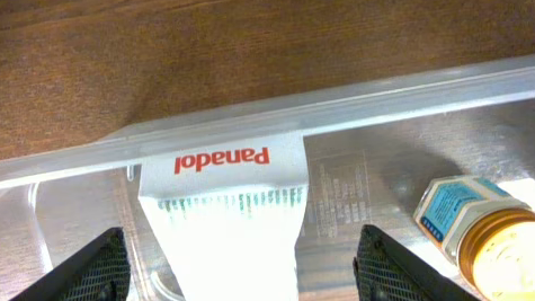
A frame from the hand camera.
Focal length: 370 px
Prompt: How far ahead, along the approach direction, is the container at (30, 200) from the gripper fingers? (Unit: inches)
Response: 3.5

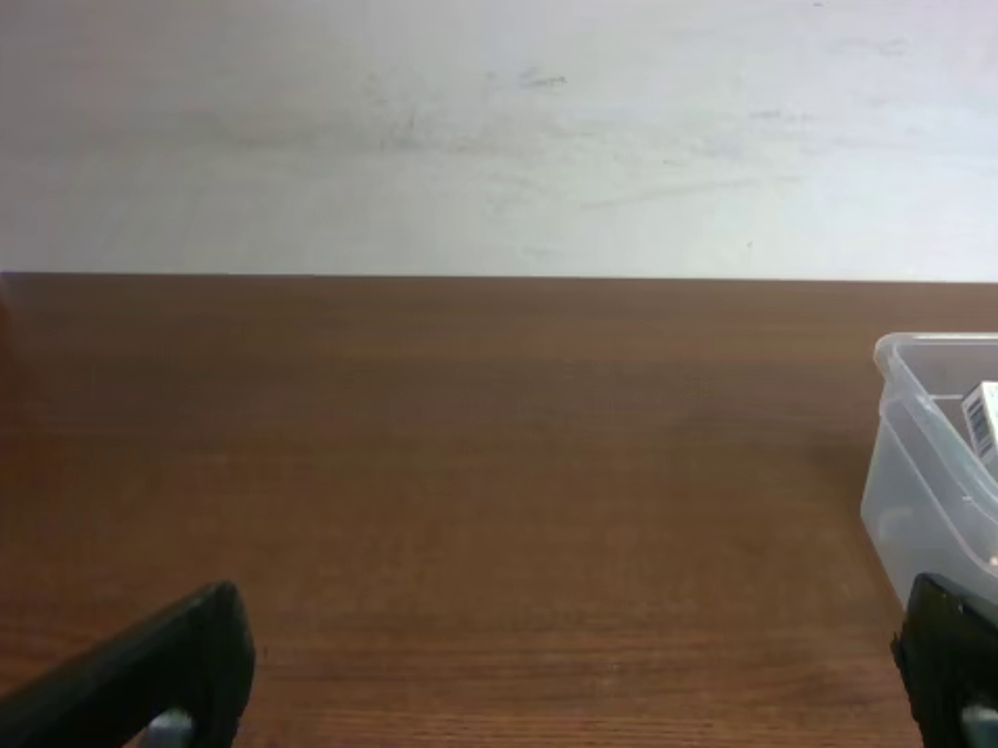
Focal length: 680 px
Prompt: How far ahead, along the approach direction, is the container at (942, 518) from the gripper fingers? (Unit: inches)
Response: 5.3

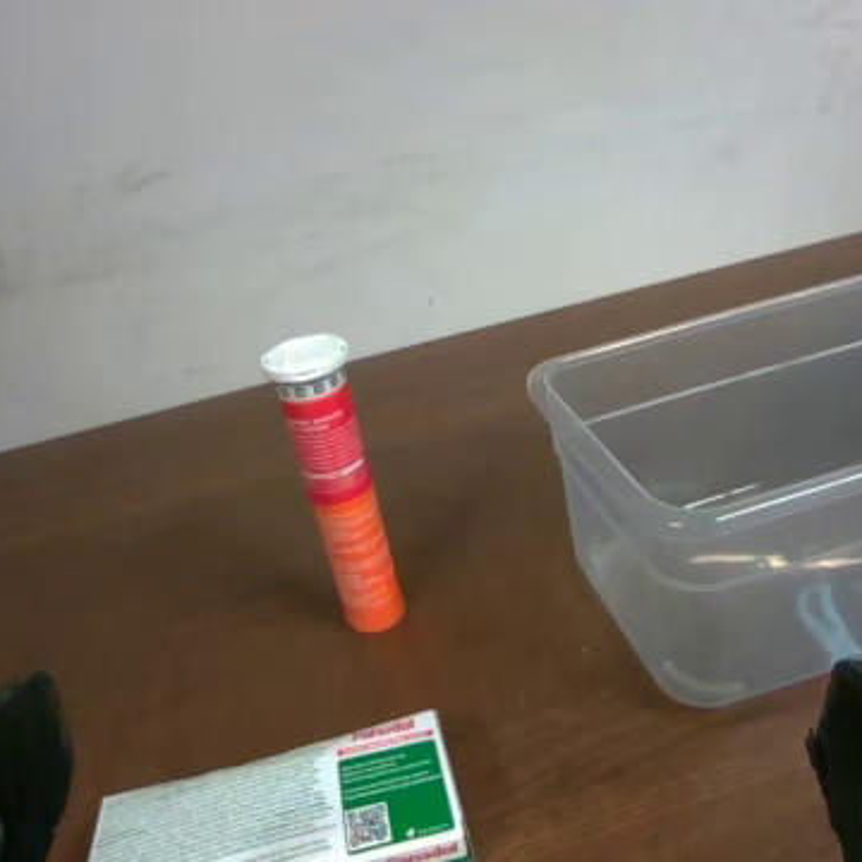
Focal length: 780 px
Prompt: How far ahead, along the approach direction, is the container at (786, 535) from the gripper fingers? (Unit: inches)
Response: 5.2

